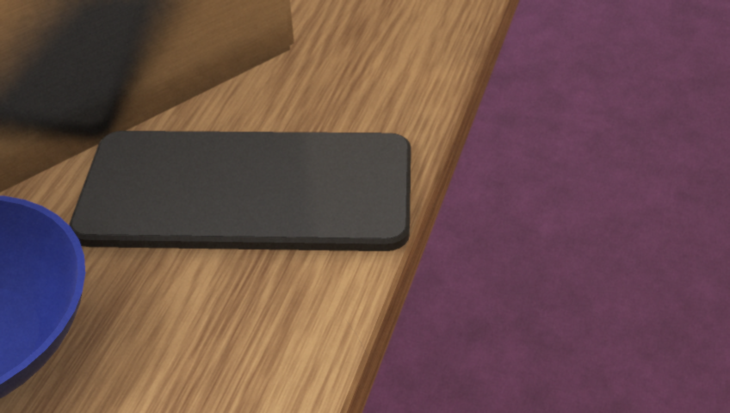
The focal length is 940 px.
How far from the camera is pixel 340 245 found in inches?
16.81

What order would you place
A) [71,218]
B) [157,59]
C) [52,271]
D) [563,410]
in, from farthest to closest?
[563,410], [157,59], [71,218], [52,271]

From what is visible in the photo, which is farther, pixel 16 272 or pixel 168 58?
pixel 168 58

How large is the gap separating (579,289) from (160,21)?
106.3cm

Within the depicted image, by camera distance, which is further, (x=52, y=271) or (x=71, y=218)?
(x=71, y=218)

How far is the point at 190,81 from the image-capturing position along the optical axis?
507mm

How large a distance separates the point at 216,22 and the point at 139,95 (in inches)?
2.20

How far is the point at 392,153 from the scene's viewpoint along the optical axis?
46.6 centimetres

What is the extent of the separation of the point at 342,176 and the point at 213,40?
0.369 ft

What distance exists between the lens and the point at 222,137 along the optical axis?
0.48 metres

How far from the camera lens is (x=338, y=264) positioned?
1.396 feet

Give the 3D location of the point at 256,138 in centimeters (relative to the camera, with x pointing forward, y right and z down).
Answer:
(47.6, -5.5, -3.4)

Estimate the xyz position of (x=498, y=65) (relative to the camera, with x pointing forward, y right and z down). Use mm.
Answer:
(1823, 258, -273)

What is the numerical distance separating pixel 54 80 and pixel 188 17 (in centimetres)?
7.6

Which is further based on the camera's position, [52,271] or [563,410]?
[563,410]

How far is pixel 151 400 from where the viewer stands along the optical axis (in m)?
0.38

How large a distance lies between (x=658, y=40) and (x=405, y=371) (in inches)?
37.07

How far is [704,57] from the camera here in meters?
1.82

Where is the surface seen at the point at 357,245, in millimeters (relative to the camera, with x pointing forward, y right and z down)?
(427, -3, 18)

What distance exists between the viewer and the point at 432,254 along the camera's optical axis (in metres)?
1.48

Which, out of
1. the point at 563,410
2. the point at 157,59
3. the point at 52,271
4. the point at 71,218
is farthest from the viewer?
the point at 563,410

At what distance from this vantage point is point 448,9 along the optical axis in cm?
56.9

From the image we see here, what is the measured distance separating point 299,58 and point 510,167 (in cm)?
111.7
